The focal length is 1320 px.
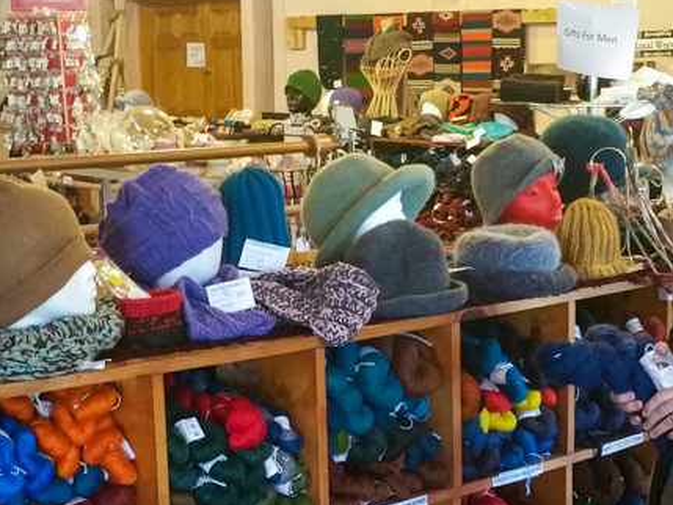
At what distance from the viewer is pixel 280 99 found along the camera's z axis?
10.2 meters

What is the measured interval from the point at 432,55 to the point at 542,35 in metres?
0.87

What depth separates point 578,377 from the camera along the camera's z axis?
84.8 inches

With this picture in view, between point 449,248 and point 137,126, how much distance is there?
11.4ft

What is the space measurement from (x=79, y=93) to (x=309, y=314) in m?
4.50

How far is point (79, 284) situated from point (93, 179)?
4.14 m

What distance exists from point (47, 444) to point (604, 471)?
139cm

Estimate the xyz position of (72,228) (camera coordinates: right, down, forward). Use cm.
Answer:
(-42, -4, 215)

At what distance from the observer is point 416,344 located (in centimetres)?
263

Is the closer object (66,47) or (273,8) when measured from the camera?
(66,47)

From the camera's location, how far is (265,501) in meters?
2.39

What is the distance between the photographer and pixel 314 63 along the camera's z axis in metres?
9.66

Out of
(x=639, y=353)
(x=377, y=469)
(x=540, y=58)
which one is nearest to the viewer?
(x=639, y=353)

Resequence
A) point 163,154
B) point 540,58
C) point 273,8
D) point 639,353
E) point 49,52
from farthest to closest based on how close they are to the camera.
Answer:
point 273,8
point 540,58
point 49,52
point 163,154
point 639,353

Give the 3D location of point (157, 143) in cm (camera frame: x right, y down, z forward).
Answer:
(-84, -51, 633)

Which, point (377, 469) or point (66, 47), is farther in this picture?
point (66, 47)

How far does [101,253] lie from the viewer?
2442 mm

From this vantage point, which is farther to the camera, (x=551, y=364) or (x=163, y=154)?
(x=163, y=154)

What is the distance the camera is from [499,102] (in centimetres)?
574

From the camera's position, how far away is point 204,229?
2.36 metres

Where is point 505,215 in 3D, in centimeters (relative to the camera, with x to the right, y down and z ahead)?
(38, -8, 298)

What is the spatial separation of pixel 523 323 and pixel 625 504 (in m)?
0.52

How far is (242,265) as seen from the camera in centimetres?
258
